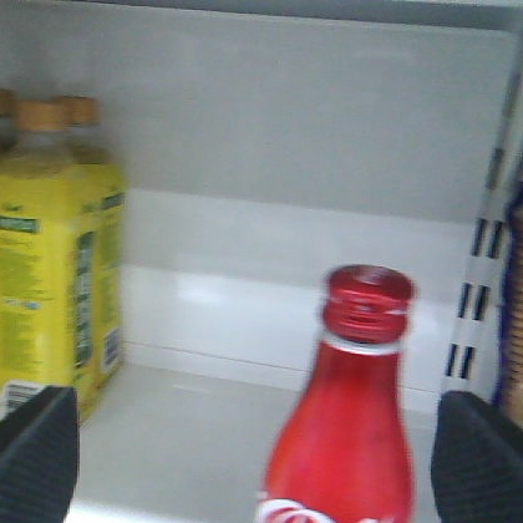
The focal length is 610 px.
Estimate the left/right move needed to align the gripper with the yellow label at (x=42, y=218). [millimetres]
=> 128 millimetres left, more or less.
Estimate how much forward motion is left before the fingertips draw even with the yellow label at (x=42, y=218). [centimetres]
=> 25 centimetres forward.
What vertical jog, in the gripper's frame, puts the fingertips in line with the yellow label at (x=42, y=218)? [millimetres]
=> You'd move 24 millimetres down.
